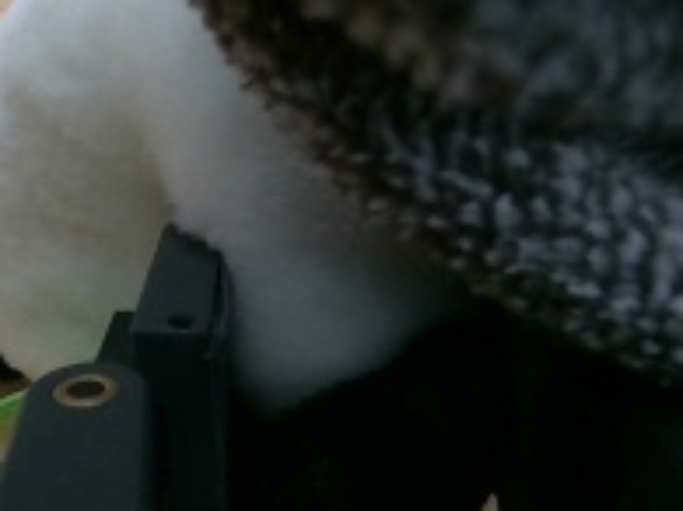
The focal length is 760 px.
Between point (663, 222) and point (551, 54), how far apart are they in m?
0.020

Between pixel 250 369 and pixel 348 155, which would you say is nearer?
pixel 348 155

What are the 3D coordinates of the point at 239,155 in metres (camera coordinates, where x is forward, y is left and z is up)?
(0.087, 0.012, 0.012)

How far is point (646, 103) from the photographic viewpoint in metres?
0.070

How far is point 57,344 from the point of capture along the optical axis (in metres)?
0.123

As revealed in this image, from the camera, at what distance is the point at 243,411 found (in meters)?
0.095

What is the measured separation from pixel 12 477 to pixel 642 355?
5.4 cm

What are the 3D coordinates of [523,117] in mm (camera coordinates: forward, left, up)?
(70, -16, 12)

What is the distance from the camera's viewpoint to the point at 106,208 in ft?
0.324

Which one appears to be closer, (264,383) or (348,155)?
(348,155)

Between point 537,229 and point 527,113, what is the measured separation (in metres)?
0.011

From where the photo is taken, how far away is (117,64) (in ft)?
0.288

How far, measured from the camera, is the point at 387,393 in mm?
90

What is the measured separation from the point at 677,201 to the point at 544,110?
0.017 m

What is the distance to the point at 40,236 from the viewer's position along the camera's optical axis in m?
0.107

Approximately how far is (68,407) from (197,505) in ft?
0.066

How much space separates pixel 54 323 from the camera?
12.0 cm

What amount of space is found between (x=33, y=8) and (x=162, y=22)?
0.020m

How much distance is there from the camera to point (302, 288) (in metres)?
0.091

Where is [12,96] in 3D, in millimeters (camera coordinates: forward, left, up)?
(94, 42, 20)

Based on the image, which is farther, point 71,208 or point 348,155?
point 71,208
